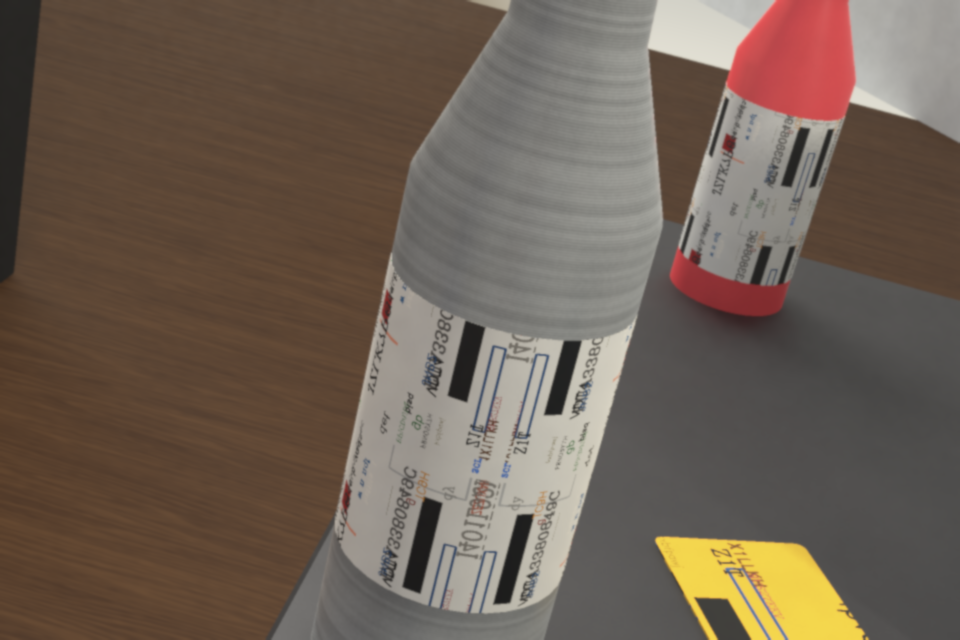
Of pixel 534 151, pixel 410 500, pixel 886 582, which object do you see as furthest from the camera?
pixel 886 582

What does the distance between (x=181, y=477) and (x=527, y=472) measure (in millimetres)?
1867

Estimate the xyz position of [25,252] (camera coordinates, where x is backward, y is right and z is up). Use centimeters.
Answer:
(-269.3, -77.6, 11.5)

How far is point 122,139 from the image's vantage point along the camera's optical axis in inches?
128.30

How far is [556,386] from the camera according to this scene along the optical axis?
356 mm

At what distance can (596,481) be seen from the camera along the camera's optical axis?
532mm

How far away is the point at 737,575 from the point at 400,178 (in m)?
2.946

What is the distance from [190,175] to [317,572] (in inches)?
109.79

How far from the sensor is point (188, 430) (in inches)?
90.12

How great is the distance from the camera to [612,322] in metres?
0.357

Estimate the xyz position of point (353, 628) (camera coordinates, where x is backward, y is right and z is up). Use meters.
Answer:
(-0.392, -0.031, -0.077)

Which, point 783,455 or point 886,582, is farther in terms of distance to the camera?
point 783,455

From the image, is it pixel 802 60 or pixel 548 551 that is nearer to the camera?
pixel 548 551

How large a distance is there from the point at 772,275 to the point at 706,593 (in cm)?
23.4

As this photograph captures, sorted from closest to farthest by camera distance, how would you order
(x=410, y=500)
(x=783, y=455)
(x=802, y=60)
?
(x=410, y=500) < (x=783, y=455) < (x=802, y=60)

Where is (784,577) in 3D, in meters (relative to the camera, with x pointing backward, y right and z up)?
(-0.501, 0.097, -0.082)

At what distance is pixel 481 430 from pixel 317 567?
11.5 centimetres

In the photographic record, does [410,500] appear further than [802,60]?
No

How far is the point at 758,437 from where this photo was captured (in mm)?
587

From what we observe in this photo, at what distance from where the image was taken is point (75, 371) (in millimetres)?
2370

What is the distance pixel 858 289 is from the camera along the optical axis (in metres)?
0.750

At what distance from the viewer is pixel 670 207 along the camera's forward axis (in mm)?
3617

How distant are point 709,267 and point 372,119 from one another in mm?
3086
